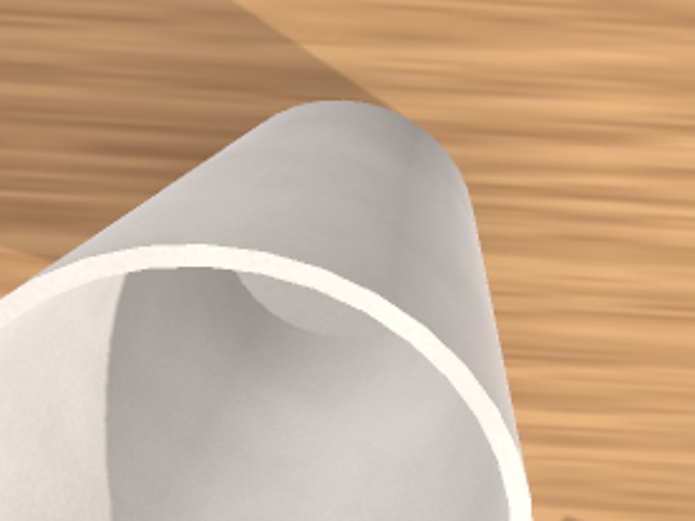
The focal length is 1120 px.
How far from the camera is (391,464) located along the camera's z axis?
0.223 meters

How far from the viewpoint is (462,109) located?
247 mm

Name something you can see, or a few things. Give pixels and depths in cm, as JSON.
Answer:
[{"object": "cup", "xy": [248, 449], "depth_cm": 23.3}]

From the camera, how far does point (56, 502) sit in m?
0.194

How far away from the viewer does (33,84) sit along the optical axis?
260 mm

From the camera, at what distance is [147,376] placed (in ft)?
0.738

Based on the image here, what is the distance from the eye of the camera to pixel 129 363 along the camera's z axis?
22.0cm

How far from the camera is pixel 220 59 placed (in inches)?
9.89
